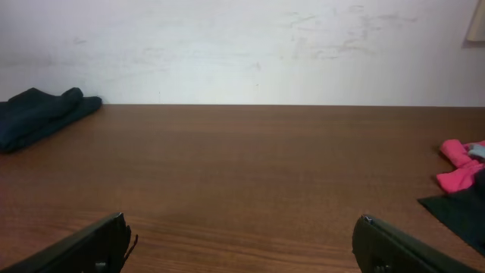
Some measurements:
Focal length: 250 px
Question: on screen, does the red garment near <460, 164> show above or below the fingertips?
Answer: The red garment near <460, 164> appears above the fingertips in the camera image.

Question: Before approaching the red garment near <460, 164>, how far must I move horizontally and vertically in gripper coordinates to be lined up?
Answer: It's 32.2 centimetres to the right and 11.7 centimetres down in the gripper's frame.

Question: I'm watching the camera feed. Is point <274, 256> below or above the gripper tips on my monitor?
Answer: In the shot, point <274, 256> is below the gripper tips.

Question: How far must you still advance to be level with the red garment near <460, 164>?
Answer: Close to 23.8 centimetres.

